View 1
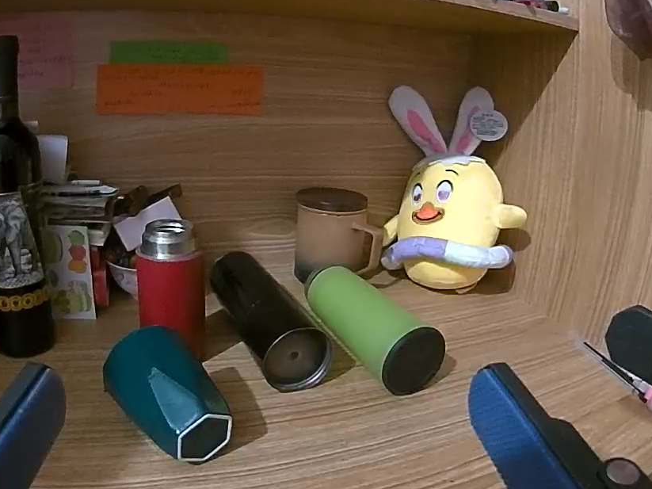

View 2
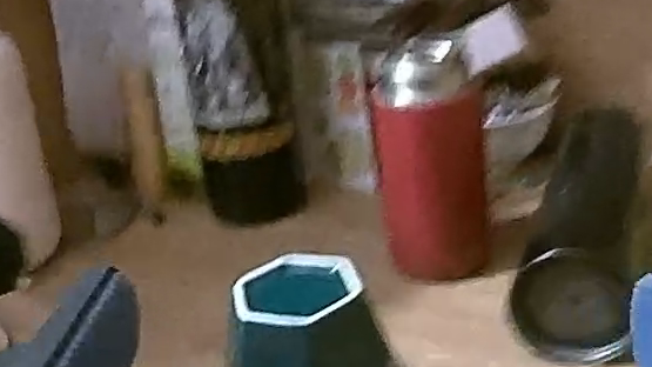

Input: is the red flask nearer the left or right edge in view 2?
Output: right
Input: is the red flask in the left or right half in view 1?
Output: left
